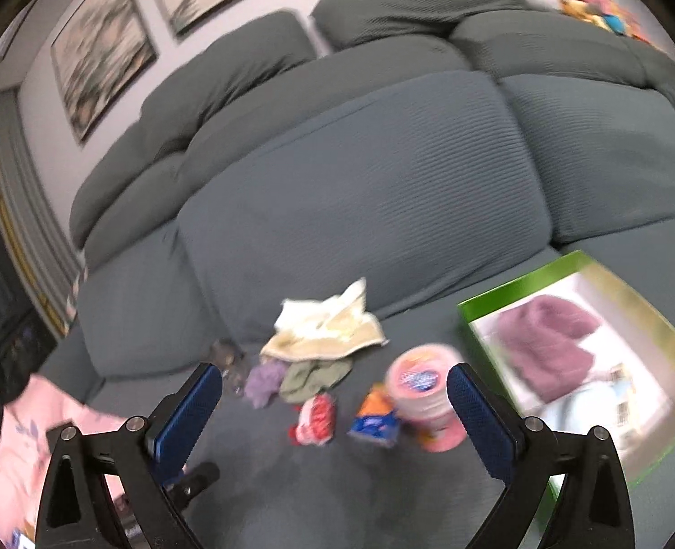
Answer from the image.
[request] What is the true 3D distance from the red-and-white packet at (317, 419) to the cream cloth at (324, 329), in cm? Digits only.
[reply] 15
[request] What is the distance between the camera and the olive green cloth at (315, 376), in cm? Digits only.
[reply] 37
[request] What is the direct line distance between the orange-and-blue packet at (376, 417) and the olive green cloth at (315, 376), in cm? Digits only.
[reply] 12
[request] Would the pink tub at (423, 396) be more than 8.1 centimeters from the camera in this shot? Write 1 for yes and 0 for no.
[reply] 1
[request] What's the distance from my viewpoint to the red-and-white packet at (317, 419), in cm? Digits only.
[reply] 28
